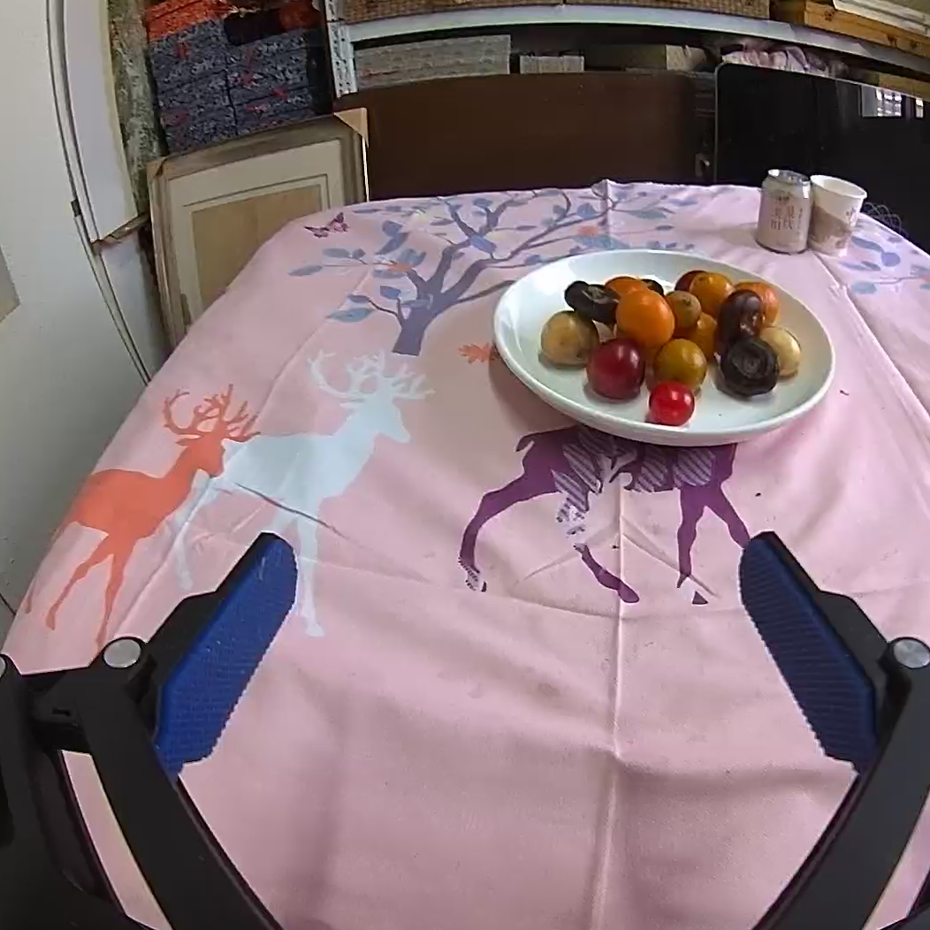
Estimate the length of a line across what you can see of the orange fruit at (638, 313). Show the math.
True span ≈ 4.3 cm
Edge pixels: (620, 299), (670, 338)
Span in pixels = √((670 − 620)² + (338 − 299)²) = 63 px
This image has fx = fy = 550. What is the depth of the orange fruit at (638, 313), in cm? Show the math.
Distance from the camera = focal length × true span ÷ span in pixels = 550 × 4.3 ÷ 63 = 37.5 cm
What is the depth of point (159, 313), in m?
1.38
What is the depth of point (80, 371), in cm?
103.8
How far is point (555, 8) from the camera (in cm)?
106.9
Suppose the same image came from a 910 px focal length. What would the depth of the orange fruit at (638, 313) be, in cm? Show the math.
Distance from the camera = focal length × true span ÷ span in pixels = 910 × 4.3 ÷ 63 = 62.1 cm
